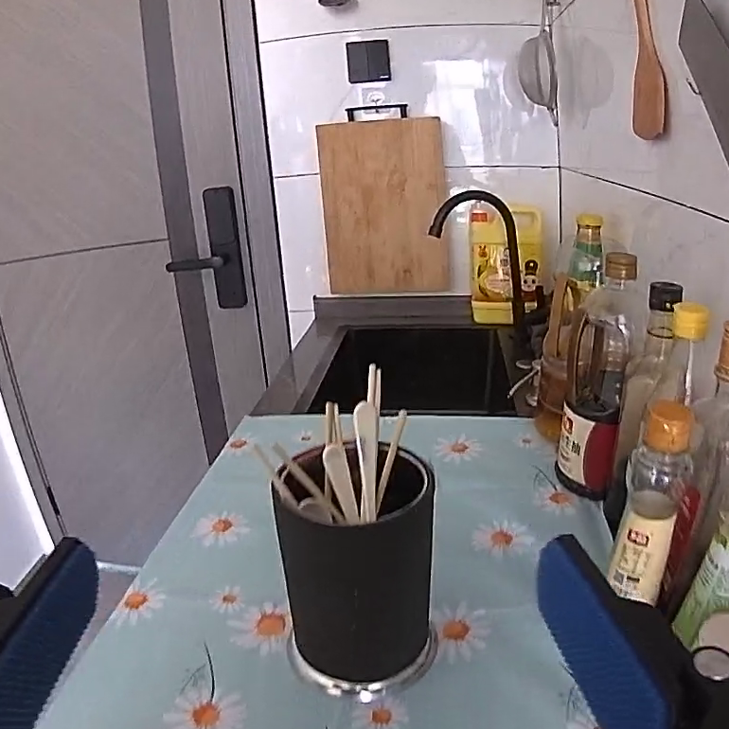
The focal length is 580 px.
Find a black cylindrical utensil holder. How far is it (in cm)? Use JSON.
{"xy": [359, 581], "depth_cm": 34.9}
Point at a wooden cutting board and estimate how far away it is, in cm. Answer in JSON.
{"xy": [380, 171], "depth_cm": 110.6}
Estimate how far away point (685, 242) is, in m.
0.469
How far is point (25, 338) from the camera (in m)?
1.502
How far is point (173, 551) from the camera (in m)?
0.569
